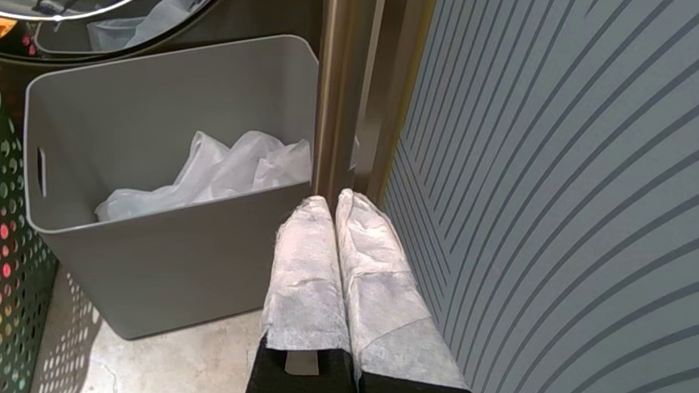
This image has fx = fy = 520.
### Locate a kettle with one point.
I can't answer that: there isn't a kettle in the photo.

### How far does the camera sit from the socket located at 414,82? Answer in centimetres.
This image doesn't seem to have a socket in it.

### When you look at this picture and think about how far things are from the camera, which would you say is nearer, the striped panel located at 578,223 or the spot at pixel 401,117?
The striped panel located at 578,223.

